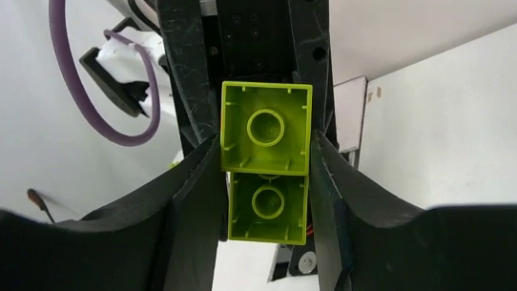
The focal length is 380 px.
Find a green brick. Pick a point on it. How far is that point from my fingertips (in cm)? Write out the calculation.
Where the fingertips would meet: pixel (268, 139), depth ~ 14.9 cm
Green brick: pixel (265, 125), depth ~ 13.6 cm
Forward = object depth - fingertip depth = 13.6 - 14.9 = -1.3 cm
Right of the fingertips ~ 0.0 cm
Down from the fingertips ~ -0.7 cm
Total distance = sqrt(forward**2 + right**2 + down**2) = sqrt((-1.3)**2 + 0.0**2 + (-0.7)**2) = 1.5 cm
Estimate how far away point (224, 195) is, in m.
0.132
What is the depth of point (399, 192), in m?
0.498
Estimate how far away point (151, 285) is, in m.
0.064
